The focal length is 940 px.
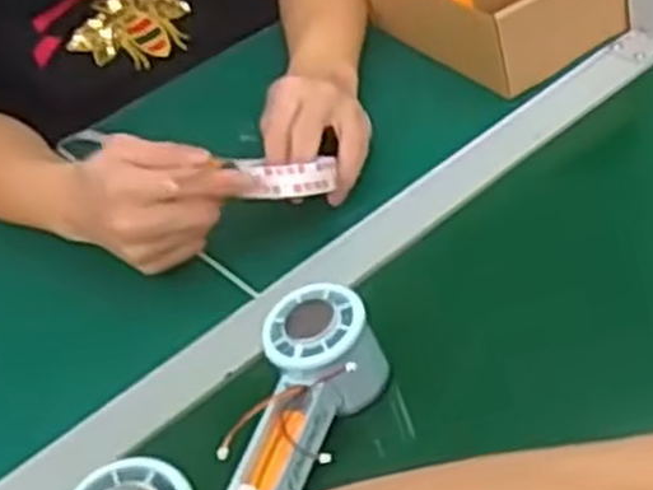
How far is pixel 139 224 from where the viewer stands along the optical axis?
641 mm

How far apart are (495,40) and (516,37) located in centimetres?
1.6

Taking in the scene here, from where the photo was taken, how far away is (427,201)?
703 mm

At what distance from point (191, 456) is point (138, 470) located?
0.322ft

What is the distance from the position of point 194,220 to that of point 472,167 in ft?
0.668

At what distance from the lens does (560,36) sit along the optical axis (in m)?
0.728

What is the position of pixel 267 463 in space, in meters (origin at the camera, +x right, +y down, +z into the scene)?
(-0.027, 0.115, 0.511)

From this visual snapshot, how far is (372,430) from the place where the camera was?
591 mm

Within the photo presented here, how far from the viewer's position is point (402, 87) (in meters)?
0.844

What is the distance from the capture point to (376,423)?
0.590 metres

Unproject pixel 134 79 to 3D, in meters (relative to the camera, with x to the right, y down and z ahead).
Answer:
(-0.173, -0.159, 1.009)

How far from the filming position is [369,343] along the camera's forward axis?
556 mm

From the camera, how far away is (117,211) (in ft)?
2.088

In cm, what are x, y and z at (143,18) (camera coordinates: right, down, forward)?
(-16.4, -21.9, 101.0)

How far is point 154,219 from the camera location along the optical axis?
0.642 meters
